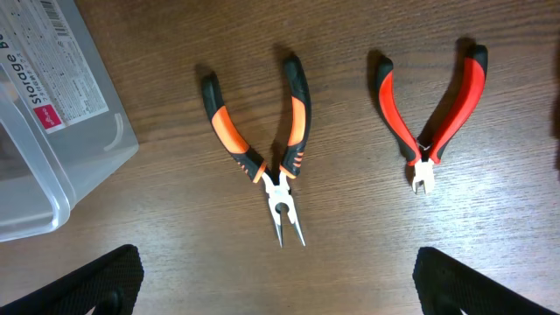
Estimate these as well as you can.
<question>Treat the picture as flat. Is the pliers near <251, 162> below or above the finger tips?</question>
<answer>above</answer>
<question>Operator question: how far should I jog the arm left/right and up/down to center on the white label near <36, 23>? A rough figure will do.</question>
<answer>left by 15 cm, up by 7 cm</answer>
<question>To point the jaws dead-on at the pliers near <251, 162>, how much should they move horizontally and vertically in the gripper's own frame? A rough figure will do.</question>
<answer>left by 2 cm, down by 3 cm</answer>
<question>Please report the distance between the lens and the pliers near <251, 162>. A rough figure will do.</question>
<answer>around 22 cm</answer>
